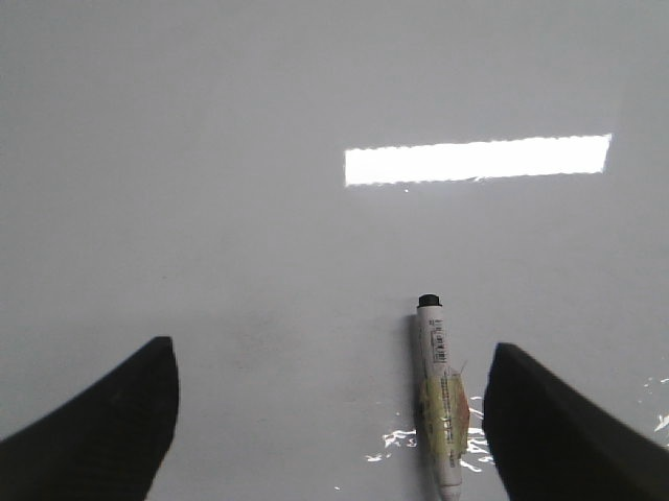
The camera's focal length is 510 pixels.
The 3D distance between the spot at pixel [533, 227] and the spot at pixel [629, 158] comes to 3.7 inches.
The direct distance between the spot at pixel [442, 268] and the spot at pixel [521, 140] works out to 4.6 inches.
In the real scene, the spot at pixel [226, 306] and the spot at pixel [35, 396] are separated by 4.9 inches, point to point.
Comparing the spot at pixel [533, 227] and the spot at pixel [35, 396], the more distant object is the spot at pixel [533, 227].
